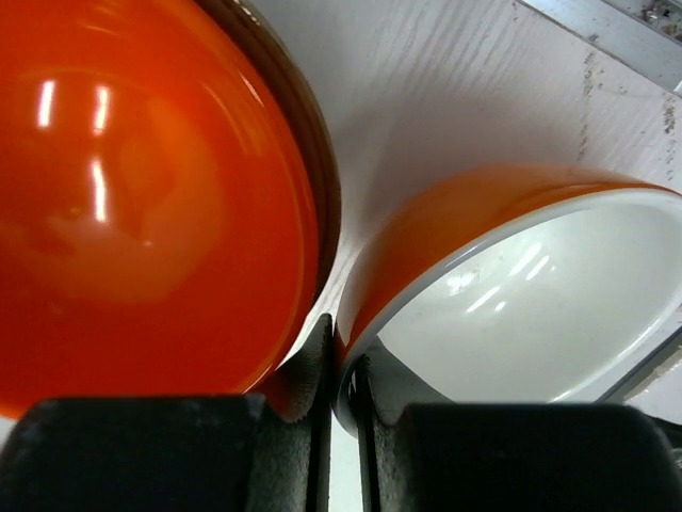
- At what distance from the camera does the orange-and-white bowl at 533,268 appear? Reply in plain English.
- I'd say 6.2 in.
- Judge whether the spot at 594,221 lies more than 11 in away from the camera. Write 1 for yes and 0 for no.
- 0
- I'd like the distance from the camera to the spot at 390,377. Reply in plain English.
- Roughly 3.6 in from the viewpoint.
